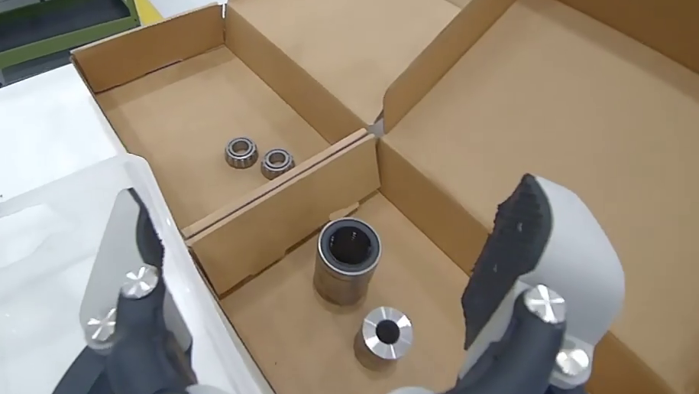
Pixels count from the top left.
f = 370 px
<question>In a mirrored, selfie-style preview of this shot, which way from the silver roller bearing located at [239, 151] is the short metal tube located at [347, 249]: left or right?</question>
<answer>Left</answer>
<question>If a line-scan sensor read this frame column by column starting from the left edge, which would it capture first, the short metal tube or the silver roller bearing?</question>
<answer>The silver roller bearing</answer>
